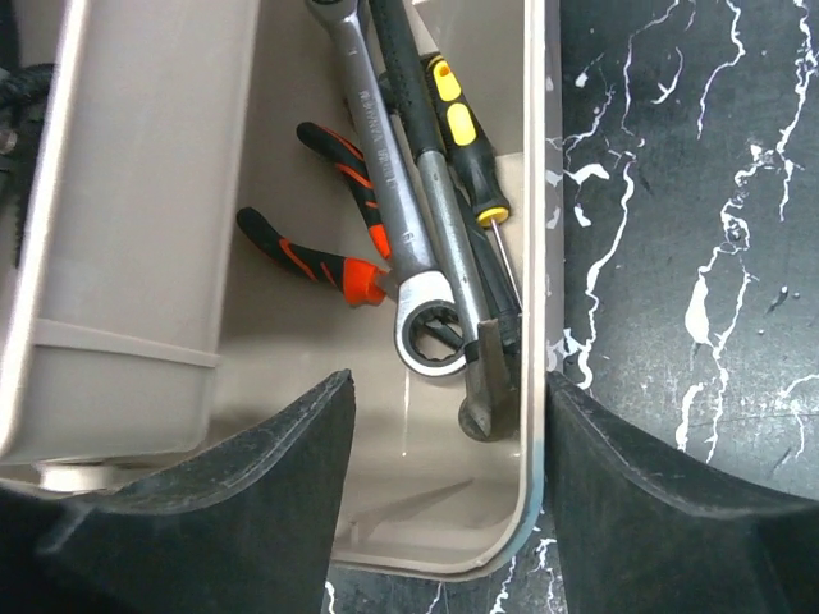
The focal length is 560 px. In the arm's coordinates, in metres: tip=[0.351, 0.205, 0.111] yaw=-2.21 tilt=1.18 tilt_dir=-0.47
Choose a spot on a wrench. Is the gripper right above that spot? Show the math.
Wrench: pixel (425, 297)
Where the gripper would land: (508, 406)
Gap right in the image: about -0.030 m
Gap up in the image: about 0.044 m
Image right, in the arm's axes = (cos(yaw), sin(yaw)) = (cos(-2.21), sin(-2.21)) = (-0.597, -0.803)
Image up, in the arm's axes = (-sin(yaw), cos(yaw)) = (0.803, -0.597)
Move = gap right * image right + gap up * image up = -0.030 * (-0.597, -0.803) + 0.044 * (0.803, -0.597) = (0.053, -0.002) m
Target = tip + move = (0.351, 0.205) + (0.053, -0.002) = (0.404, 0.203) m
Length of the move = sqrt(0.053^2 + (-0.002)^2) = 0.053 m
Lined up (within 0.02 m)? 0.053 >= 0.02, so no
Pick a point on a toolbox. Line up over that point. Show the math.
Toolbox: pixel (101, 357)
Where the gripper would land: (508, 406)
Gap right in the image: about -0.067 m
Gap up in the image: about 0.004 m
Image right, in the arm's axes = (cos(yaw), sin(yaw)) = (cos(-2.21), sin(-2.21)) = (-0.597, -0.803)
Image up, in the arm's axes = (-sin(yaw), cos(yaw)) = (0.803, -0.597)
Move = gap right * image right + gap up * image up = -0.067 * (-0.597, -0.803) + 0.004 * (0.803, -0.597) = (0.043, 0.051) m
Target = tip + move = (0.351, 0.205) + (0.043, 0.051) = (0.394, 0.256) m
Length of the move = sqrt(0.043^2 + 0.051^2) = 0.067 m
Lined up to begin with (within 0.02 m)? 0.067 >= 0.02, so no
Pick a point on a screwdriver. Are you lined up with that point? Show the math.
Screwdriver: pixel (471, 152)
Where the gripper would land: (508, 406)
Gap right in the image: about -0.008 m
Gap up in the image: about 0.100 m
Image right, in the arm's axes = (cos(yaw), sin(yaw)) = (cos(-2.21), sin(-2.21)) = (-0.597, -0.803)
Image up, in the arm's axes = (-sin(yaw), cos(yaw)) = (0.803, -0.597)
Move = gap right * image right + gap up * image up = -0.008 * (-0.597, -0.803) + 0.100 * (0.803, -0.597) = (0.085, -0.053) m
Target = tip + move = (0.351, 0.205) + (0.085, -0.053) = (0.436, 0.152) m
Length of the move = sqrt(0.085^2 + (-0.053)^2) = 0.100 m
Lined up (within 0.02 m)? 0.100 >= 0.02, so no
